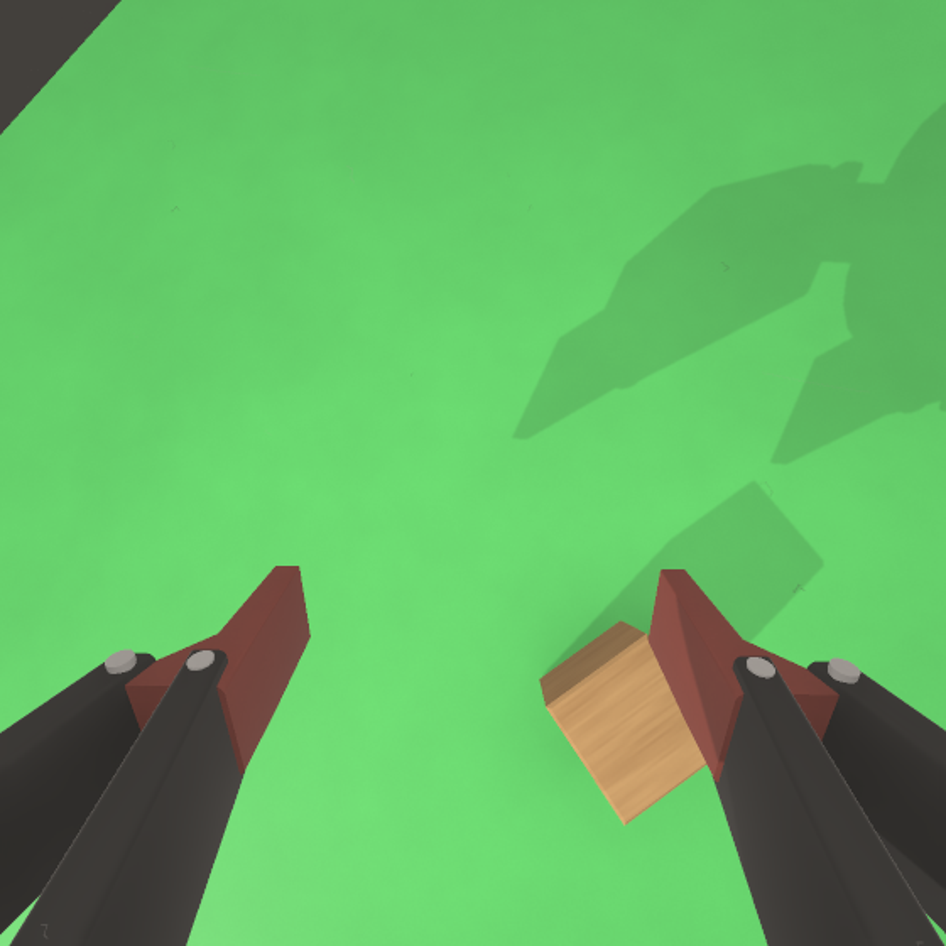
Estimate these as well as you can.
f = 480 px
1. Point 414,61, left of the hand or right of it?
left
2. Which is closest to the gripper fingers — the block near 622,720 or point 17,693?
block near 622,720
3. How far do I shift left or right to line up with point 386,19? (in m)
0.046 to the left
